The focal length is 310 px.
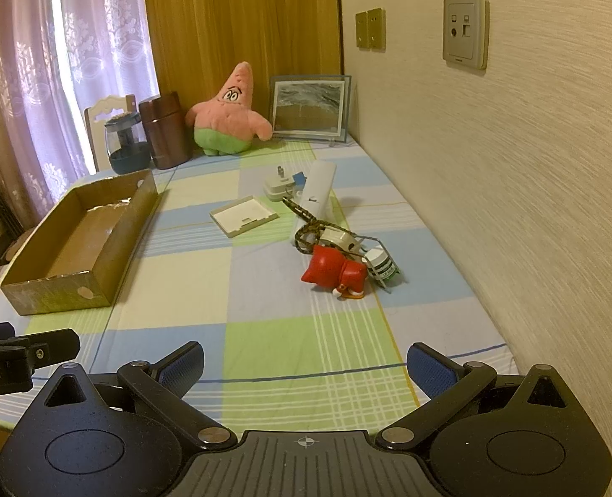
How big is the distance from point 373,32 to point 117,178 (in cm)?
59.9

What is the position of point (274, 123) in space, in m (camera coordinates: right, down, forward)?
(-0.082, -0.326, 0.771)

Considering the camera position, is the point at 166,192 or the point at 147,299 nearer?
the point at 147,299

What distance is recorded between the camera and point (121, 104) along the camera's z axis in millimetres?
1155

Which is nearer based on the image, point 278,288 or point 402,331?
point 402,331

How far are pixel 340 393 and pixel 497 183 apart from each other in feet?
0.840

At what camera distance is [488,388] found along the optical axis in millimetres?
71

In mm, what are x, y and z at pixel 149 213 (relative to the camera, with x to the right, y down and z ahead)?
(-300, -72, 552)

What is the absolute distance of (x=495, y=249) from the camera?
0.961 ft

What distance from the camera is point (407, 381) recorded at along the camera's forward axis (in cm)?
25.6

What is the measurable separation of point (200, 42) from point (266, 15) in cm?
17.9

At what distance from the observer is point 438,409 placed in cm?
6.3

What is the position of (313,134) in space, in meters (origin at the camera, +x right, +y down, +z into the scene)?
(0.020, -0.285, 0.749)

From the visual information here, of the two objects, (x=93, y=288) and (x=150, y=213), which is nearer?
(x=93, y=288)

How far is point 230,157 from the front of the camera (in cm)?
73.5

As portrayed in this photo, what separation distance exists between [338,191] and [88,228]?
1.653 feet

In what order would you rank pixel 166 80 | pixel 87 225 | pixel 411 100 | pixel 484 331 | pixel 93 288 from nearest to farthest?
pixel 484 331, pixel 93 288, pixel 411 100, pixel 87 225, pixel 166 80

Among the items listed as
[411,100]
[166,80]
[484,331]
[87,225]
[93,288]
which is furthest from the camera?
[166,80]

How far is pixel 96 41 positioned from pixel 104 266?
63.65 inches

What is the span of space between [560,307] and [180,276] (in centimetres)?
43.2

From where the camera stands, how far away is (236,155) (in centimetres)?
73.8

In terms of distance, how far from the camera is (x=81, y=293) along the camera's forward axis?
13.40 inches

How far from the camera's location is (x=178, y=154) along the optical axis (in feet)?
2.403
